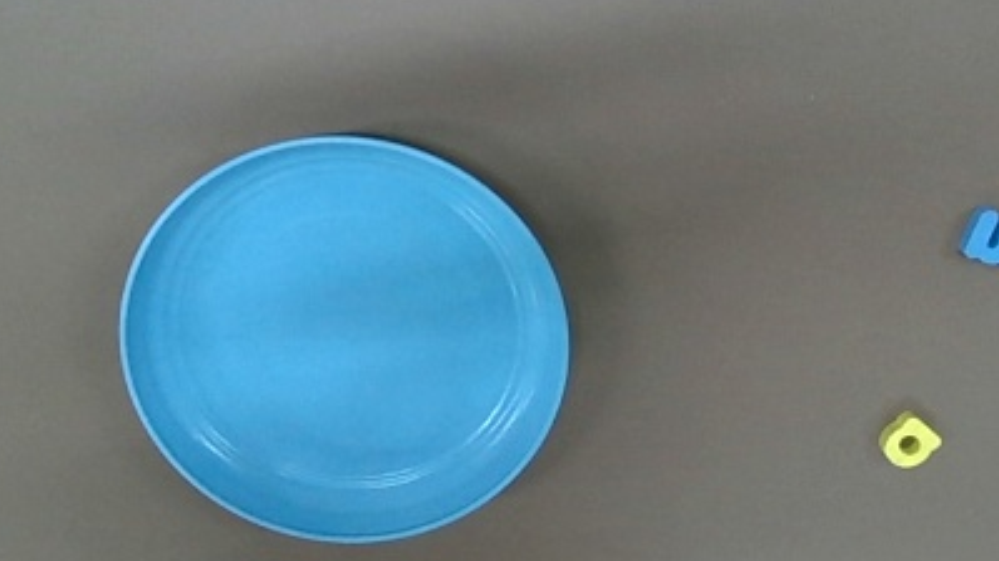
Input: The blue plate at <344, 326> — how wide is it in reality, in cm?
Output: It's about 19.6 centimeters across.
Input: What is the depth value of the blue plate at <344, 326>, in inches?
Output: 17.5 inches.
